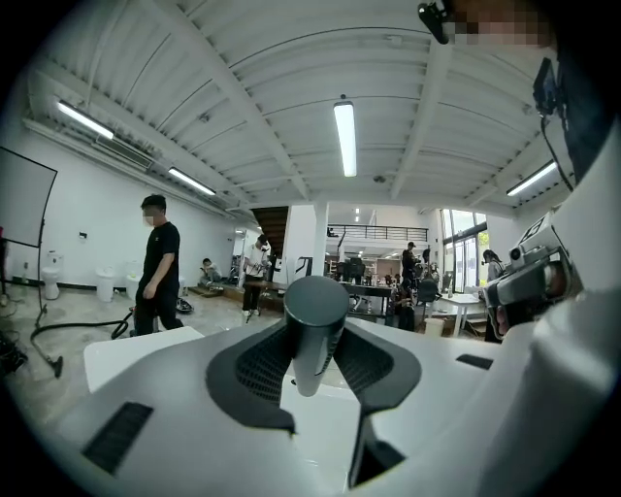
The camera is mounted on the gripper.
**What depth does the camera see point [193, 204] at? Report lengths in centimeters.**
347.9 cm.

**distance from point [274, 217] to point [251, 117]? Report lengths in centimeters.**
336.4 cm.

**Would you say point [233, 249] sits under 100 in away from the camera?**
No.

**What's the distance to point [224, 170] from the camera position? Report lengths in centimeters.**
271.5 cm.

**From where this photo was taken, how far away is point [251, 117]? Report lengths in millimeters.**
1355 mm.

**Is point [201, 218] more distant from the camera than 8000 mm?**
No.

